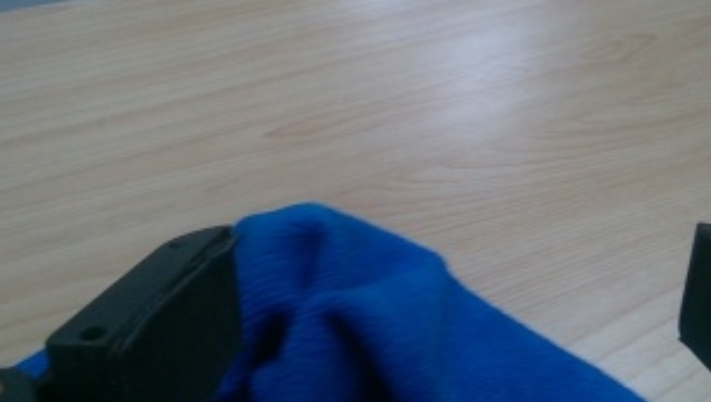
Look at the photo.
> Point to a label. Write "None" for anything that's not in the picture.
None
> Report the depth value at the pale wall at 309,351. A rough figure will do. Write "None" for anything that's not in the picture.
None
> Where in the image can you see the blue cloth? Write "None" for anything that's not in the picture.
422,384
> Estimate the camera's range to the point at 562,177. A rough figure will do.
24 cm
